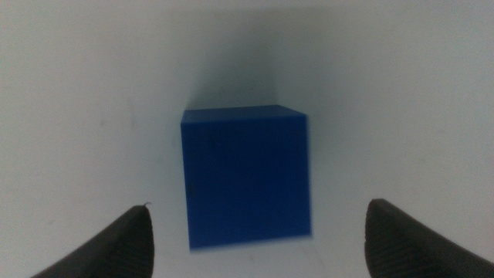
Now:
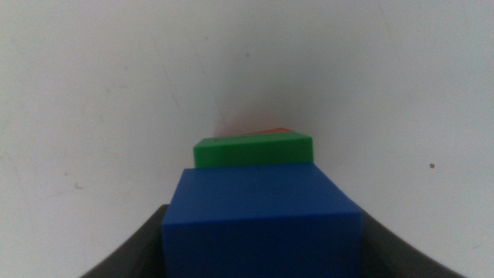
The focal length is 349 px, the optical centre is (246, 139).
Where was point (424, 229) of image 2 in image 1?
out of view
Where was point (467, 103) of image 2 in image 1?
out of view
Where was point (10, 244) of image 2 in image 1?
out of view
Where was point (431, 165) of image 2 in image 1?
out of view
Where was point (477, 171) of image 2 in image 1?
out of view
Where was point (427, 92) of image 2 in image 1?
out of view
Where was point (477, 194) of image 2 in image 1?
out of view
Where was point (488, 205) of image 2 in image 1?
out of view
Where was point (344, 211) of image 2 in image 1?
on the gripper
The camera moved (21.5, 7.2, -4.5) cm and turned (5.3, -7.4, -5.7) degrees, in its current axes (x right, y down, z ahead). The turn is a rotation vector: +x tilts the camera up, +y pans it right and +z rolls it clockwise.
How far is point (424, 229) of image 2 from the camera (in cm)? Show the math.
In image 1: out of view, so can't triangulate
Depth ≈ 25.2 cm
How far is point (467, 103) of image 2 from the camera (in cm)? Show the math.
In image 1: out of view, so can't triangulate
Depth ≈ 24.5 cm
